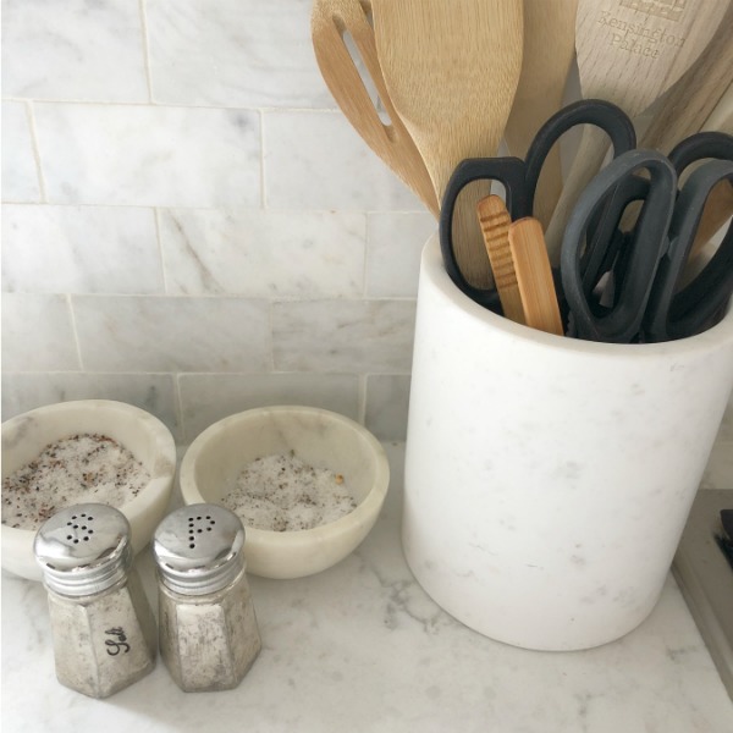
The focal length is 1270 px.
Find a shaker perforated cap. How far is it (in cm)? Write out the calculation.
Pixel: (83, 549)
Endpoints: (43, 571), (128, 524)
Apparent span = √((128 − 43)² + (571 − 524)²) = 97 px
Real span ≈ 4.1 cm
Depth = focal length × real span / apparent span = 1270 × 4.1 / 97 = 53.7 cm
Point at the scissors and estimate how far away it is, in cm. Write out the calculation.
Pixel: (524, 177)
Endpoints: (444, 255), (607, 102)
Apparent span = √((607 − 444)² + (255 − 102)²) = 224 px
Real span ≈ 9.5 cm
Depth = focal length × real span / apparent span = 1270 × 9.5 / 224 = 53.9 cm
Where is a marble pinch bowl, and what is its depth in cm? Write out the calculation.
Pixel: (309, 447)
Endpoints: (192, 442), (378, 513)
Apparent span = √((378 − 192)² + (513 − 442)²) = 199 px
Real span ≈ 10.3 cm
Depth = focal length × real span / apparent span = 1270 × 10.3 / 199 = 65.7 cm
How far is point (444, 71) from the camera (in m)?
0.539
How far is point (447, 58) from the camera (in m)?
0.538
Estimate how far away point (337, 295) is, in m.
0.678
